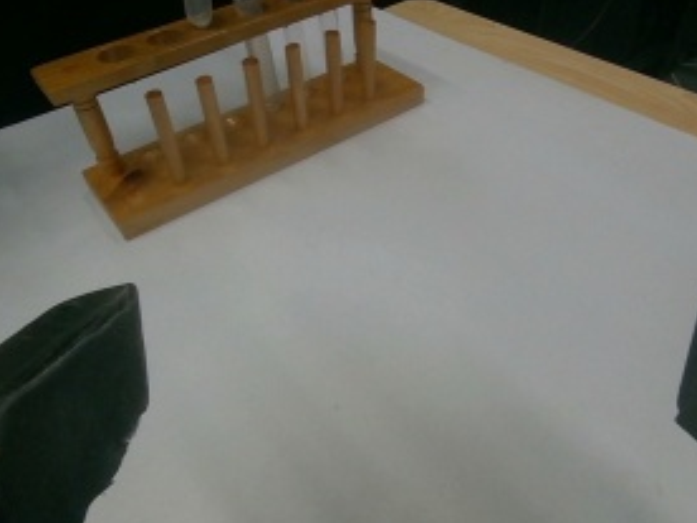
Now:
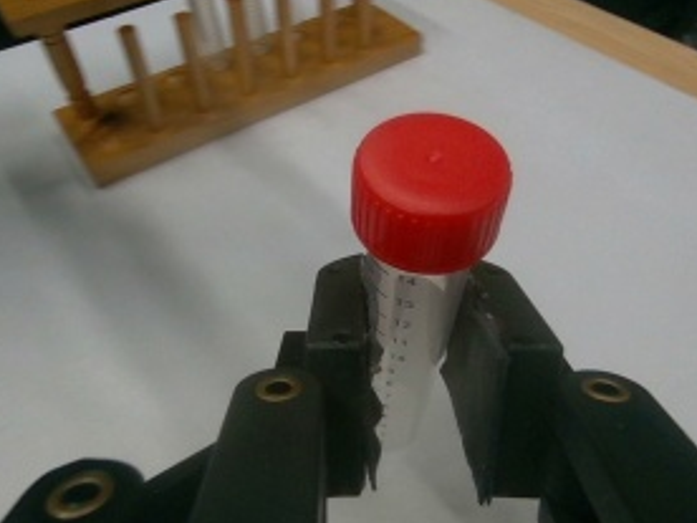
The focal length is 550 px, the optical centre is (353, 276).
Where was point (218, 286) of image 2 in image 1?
[244, 328]
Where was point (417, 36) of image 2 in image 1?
[419, 87]
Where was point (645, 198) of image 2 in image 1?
[645, 227]
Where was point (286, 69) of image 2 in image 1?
[298, 123]
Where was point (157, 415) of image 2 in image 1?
[192, 452]
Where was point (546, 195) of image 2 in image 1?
[551, 229]
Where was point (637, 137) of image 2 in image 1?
[633, 171]
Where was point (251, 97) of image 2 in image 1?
[266, 150]
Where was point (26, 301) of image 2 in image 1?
hidden
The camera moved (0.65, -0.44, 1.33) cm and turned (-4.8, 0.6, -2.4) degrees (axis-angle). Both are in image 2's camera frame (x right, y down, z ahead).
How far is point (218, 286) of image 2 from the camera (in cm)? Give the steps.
Match in image 1: (244, 328)
Lens distortion: small
Without the rotation = (244, 328) rotated by (4.8, -0.6, 2.4) degrees = (237, 277)
Shift in x = 237 - 218 = 19 px
Pixels from centre = 237 - 353 = -116 px
Depth = (focal length · move right - pixels from centre · move ahead) / shift = (550 · 0.65 - (-116) · 1.33) / 19 = (357.5 - (-154.28)) / 19 = 511.78 / 19 = 26.9 cm
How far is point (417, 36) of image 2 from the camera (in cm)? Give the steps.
Match in image 1: (419, 87)
Lens distortion: small
Without the rotation = (419, 87) rotated by (4.8, -0.6, 2.4) degrees = (424, 37)
Shift in x = 424 - 417 = 7 px, too small to triangulate
Depth by eye ≈ 38.0 cm
